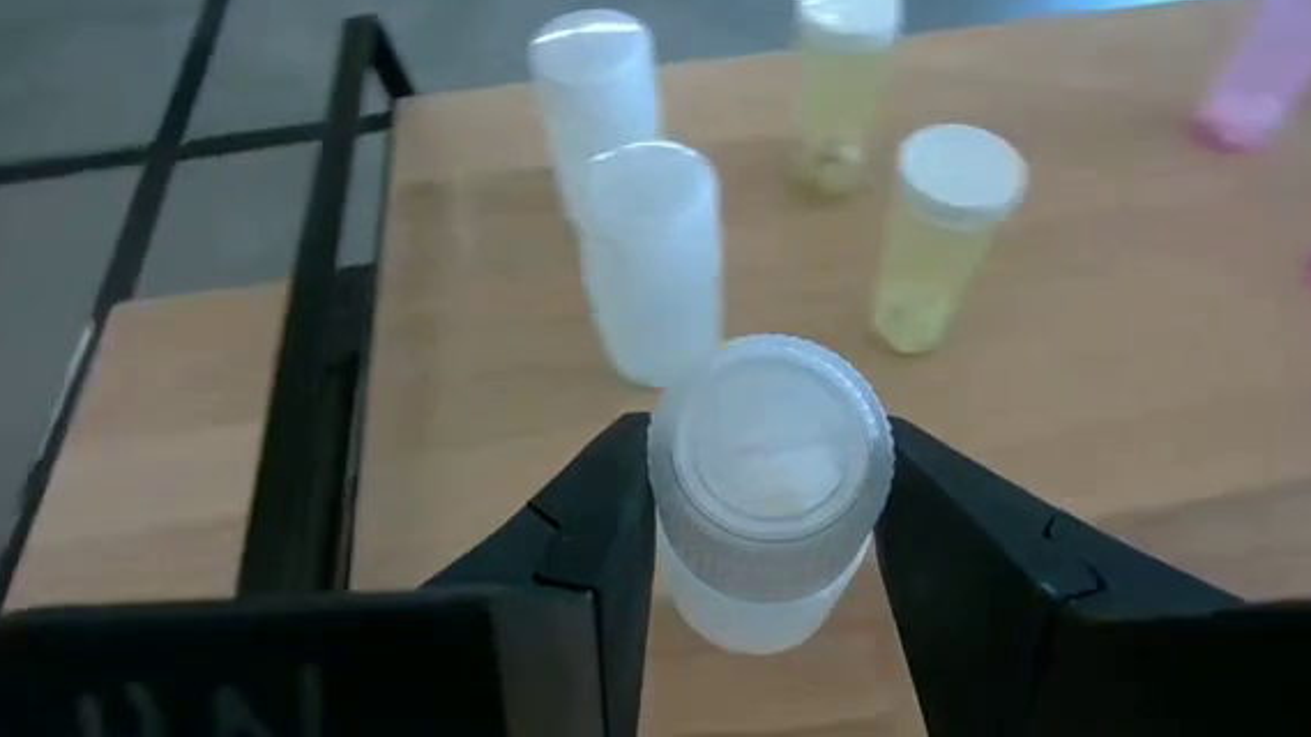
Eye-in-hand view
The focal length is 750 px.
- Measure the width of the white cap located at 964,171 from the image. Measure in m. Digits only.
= 0.028
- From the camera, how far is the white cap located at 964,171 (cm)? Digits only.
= 16.4
